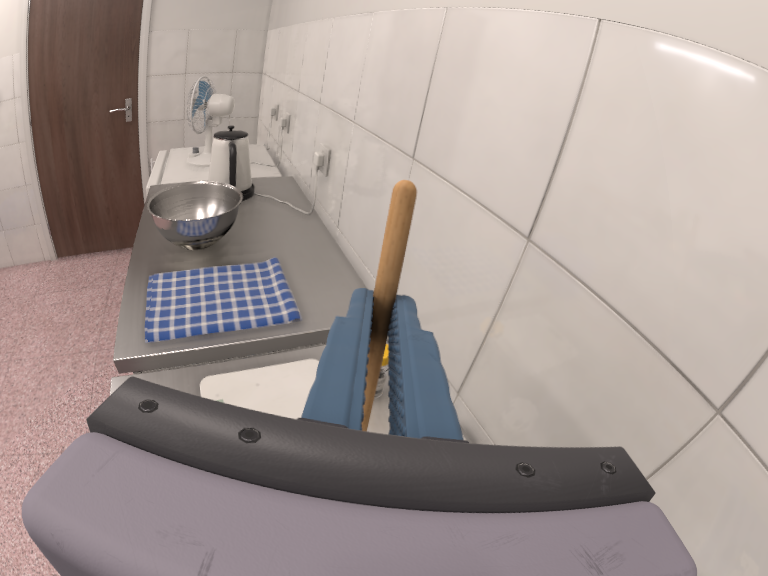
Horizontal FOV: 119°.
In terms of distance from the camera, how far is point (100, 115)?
1.65 m

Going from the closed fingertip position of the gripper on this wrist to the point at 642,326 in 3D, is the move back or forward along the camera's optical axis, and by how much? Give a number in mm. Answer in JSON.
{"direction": "forward", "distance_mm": 101}

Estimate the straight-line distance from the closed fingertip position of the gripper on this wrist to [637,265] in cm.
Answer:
27.6

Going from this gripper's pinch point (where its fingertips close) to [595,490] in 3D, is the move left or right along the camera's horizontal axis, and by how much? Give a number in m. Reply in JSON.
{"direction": "right", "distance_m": 0.048}

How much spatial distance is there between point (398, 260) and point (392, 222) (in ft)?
0.07

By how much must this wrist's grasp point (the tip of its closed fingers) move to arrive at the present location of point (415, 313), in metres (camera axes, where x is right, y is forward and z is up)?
(0.017, -0.025, 0.001)

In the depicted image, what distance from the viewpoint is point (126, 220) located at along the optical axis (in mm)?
2128

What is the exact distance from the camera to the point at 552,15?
328mm

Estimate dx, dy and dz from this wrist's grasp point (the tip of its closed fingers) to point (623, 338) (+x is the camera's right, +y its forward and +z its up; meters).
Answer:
(0.253, 0.122, -0.040)

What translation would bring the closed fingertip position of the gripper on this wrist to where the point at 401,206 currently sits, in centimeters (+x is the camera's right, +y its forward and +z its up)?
(1.0, -2.9, 5.3)

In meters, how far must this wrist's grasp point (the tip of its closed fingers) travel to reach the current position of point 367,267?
0.68

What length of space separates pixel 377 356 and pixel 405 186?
0.09 meters

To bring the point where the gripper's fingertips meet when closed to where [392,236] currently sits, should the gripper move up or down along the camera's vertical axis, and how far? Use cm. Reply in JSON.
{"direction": "up", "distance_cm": 3.9}

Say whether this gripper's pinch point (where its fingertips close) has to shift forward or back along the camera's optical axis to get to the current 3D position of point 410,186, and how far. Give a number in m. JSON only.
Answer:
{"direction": "back", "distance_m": 0.032}

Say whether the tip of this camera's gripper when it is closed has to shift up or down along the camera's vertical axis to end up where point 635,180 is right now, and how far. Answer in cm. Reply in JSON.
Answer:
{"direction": "up", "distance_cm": 12.0}

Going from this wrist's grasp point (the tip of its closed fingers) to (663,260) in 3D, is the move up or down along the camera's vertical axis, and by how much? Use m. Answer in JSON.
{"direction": "up", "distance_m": 0.040}

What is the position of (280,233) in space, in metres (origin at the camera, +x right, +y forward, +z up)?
(-0.298, 1.029, 0.157)

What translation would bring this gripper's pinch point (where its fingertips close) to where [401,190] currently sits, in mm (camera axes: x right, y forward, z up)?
(10, -31, 61)

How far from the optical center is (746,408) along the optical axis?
0.666 feet
